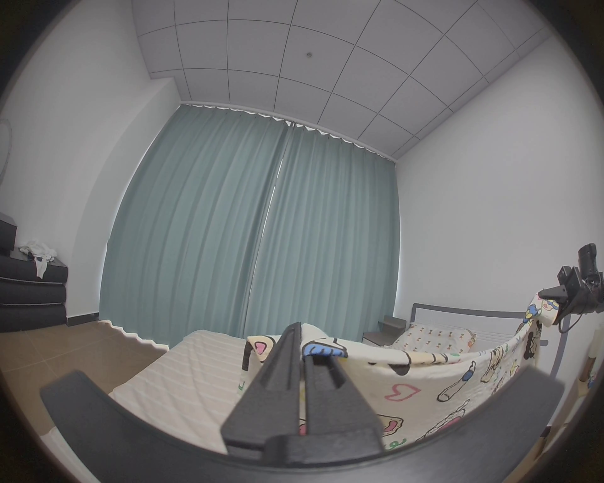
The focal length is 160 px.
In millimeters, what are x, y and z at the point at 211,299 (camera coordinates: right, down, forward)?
(-801, 521, 1296)

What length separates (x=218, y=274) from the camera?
1352 millimetres

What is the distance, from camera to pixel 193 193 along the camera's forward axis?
56.19 inches

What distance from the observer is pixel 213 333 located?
1066 mm

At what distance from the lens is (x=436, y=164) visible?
1.45 m

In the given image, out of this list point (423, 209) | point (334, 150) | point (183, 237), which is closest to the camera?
point (183, 237)

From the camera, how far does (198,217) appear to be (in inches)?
55.14

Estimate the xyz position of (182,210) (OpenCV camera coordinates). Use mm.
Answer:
(-1172, -305, 1372)

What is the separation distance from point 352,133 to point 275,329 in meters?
2.56

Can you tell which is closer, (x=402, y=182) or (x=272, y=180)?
(x=272, y=180)

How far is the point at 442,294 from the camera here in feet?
3.84

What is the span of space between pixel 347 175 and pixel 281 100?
4.164 feet

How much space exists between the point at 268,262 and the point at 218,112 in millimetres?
2081

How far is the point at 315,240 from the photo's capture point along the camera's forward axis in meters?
1.64

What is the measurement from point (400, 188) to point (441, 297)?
156.8 cm

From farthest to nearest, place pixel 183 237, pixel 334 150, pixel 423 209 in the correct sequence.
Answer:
pixel 334 150 > pixel 423 209 > pixel 183 237

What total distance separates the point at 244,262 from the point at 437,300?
1.85 meters

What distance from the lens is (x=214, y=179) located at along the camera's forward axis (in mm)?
1501

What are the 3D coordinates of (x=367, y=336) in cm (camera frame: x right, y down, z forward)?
(74.7, 109.0, 161.6)

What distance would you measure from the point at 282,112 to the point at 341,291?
7.639ft

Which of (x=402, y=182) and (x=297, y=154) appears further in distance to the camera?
(x=402, y=182)

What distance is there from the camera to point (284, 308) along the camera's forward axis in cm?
144.3

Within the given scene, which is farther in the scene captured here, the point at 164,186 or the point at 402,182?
the point at 402,182
